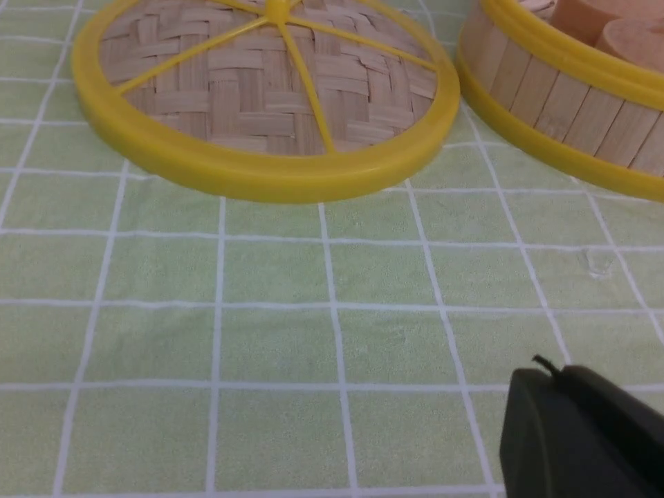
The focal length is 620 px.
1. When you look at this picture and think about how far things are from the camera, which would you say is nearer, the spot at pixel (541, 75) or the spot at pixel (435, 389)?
spot at pixel (435, 389)
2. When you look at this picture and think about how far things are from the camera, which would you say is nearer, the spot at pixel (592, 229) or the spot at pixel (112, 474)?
spot at pixel (112, 474)
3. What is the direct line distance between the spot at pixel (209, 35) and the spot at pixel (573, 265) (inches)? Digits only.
8.6
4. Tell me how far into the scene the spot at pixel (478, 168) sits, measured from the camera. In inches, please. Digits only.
13.5
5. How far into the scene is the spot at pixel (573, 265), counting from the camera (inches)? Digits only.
11.8
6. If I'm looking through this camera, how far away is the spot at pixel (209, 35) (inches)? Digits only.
13.2
